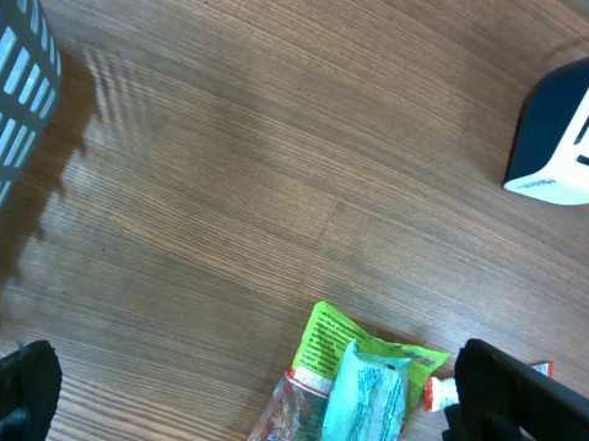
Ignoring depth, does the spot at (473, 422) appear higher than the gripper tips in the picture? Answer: no
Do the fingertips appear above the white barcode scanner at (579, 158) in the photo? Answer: no
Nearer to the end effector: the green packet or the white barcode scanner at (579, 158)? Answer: the green packet
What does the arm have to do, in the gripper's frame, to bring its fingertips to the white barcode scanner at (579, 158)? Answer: right 26.4 cm, down 2.4 cm and forward 24.6 cm
